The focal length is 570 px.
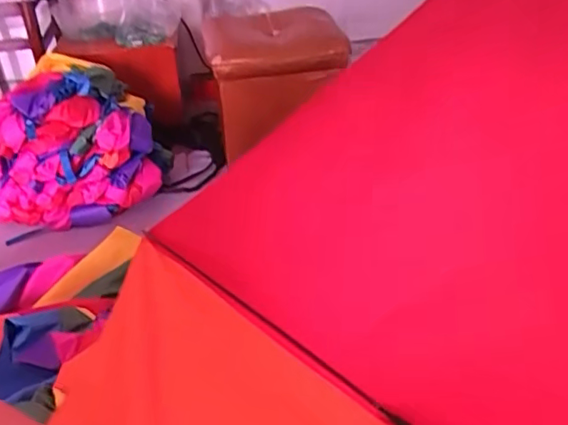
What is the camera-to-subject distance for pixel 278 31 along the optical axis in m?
1.425

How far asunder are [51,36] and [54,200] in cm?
54.5

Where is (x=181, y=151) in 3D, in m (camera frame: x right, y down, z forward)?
(-0.269, -0.161, 1.487)

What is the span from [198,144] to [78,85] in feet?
1.251

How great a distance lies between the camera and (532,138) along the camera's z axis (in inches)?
14.66

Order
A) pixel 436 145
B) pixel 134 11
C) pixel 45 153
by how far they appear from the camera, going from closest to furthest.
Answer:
pixel 436 145, pixel 45 153, pixel 134 11

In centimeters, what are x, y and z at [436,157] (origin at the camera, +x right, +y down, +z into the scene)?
(10.3, -3.7, 39.4)

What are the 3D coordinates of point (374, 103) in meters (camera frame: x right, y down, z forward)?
(0.056, -0.069, 0.362)

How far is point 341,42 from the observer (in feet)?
4.349

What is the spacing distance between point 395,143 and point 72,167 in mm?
973

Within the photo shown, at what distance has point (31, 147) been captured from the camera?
46.46 inches

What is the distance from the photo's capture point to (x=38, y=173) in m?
1.195

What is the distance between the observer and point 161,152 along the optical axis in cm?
133.6

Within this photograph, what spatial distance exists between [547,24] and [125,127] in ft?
3.419

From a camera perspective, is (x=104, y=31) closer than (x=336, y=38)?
No

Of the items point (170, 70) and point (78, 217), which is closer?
point (78, 217)

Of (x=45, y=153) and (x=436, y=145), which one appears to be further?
(x=45, y=153)

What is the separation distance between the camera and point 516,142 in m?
0.376

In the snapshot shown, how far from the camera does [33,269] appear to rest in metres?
0.964

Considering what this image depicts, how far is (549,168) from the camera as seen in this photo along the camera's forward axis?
0.382m

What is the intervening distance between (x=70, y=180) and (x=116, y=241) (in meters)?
0.260

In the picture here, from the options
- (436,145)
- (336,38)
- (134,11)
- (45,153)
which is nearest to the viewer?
(436,145)

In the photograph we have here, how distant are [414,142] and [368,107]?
0.045 m
